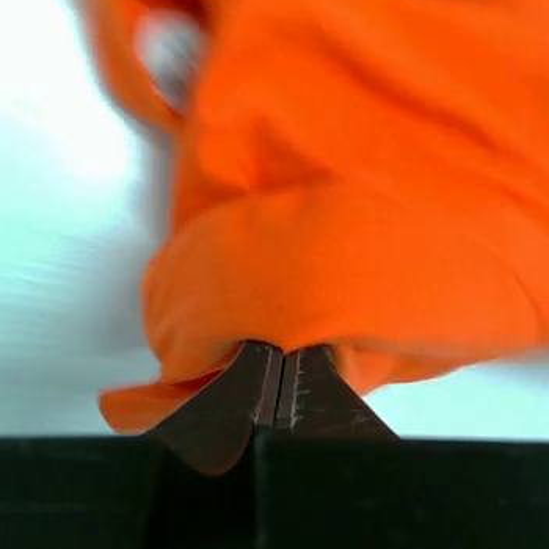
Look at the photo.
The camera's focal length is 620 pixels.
Give the lateral move that would center the gripper on the orange cloth at (452, 160). In cm, please. Digits only. Positive means left.
-6.6
Estimate depth: the orange cloth at (452, 160). In cm, please. Digits only.
27.2
